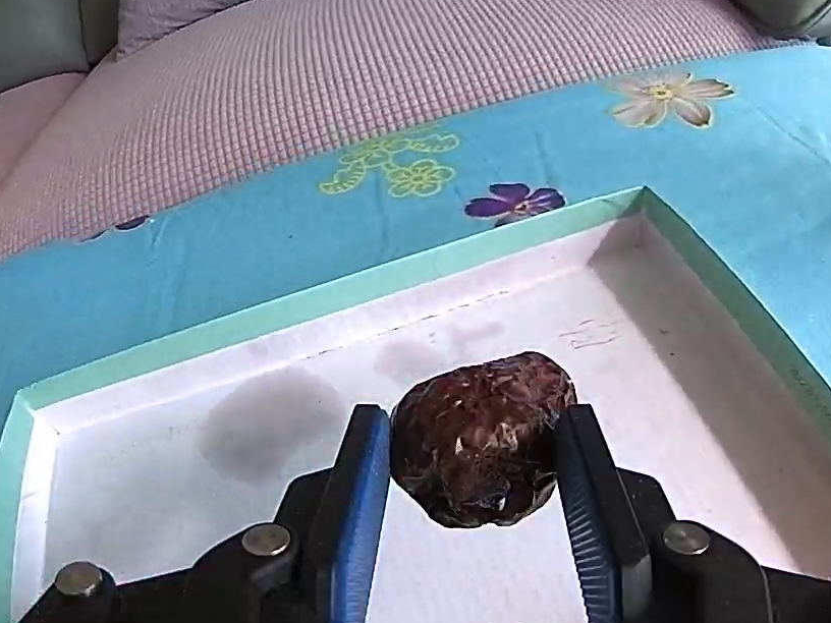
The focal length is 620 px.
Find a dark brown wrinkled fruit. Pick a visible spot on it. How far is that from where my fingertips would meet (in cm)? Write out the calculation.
Where the fingertips would meet: pixel (471, 434), depth ≈ 12.9 cm
Dark brown wrinkled fruit: pixel (472, 437), depth ≈ 11.5 cm
Ahead = object depth − fingertip depth = 11.5 − 12.9 = -1.4 cm
Right of the fingertips ≈ 0.0 cm
Down from the fingertips ≈ -0.4 cm
Straight-line distance = √(ahead² + right² + down²) = √((-1.4)² + 0.0² + (-0.4)²) = 1.5 cm
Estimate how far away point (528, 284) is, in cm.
26.0
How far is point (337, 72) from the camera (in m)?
0.46
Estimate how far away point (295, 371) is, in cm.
24.5
